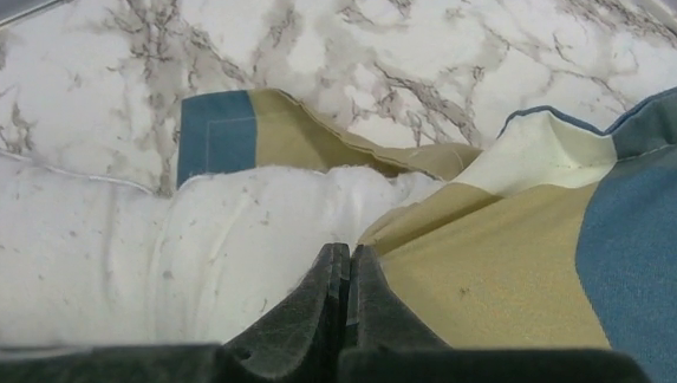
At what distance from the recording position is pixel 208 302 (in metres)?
0.192

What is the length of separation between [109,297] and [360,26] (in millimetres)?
296

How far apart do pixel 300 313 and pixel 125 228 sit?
14.6 centimetres

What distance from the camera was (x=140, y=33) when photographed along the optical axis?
432mm

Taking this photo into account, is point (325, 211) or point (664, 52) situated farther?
point (664, 52)

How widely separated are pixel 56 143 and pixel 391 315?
0.379 m

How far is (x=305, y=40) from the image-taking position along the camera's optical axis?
0.416 meters

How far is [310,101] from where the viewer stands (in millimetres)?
391

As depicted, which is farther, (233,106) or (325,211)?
(233,106)

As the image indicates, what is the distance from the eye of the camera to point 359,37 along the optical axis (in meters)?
0.413

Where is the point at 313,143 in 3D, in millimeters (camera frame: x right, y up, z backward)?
(-17, 33, -358)

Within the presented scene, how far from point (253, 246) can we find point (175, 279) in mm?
32

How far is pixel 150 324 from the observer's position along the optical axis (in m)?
0.201

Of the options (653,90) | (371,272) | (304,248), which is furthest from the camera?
(653,90)

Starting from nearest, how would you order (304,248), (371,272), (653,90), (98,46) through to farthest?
(371,272) < (304,248) < (653,90) < (98,46)

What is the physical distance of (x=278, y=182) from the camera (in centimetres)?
21.6

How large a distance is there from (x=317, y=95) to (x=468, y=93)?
0.377 feet

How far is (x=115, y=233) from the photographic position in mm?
214

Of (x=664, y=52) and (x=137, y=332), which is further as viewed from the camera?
(x=664, y=52)

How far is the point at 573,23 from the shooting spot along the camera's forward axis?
1.324ft

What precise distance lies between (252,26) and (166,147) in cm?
12.4

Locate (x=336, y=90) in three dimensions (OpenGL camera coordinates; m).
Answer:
(-0.001, 0.077, -0.394)

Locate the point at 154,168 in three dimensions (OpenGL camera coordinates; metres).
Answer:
(-0.132, 0.017, -0.378)
